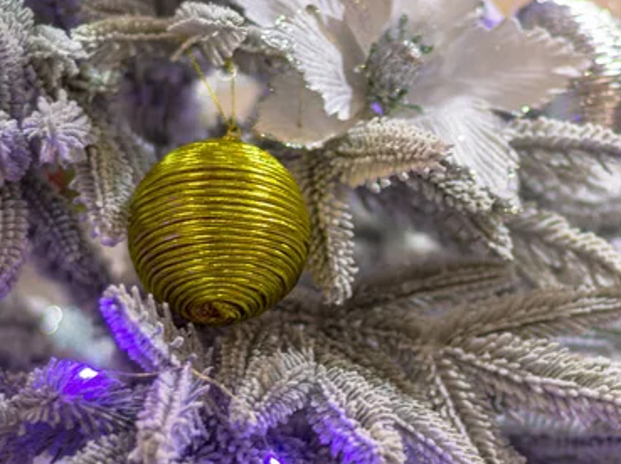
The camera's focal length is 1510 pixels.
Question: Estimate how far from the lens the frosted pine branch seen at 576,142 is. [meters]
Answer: About 0.660 m

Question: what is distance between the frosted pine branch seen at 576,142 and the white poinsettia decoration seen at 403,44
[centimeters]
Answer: About 8.8 cm

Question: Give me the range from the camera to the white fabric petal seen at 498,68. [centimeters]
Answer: About 66.3 cm

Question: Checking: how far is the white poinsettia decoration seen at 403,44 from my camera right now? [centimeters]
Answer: About 63.9 cm

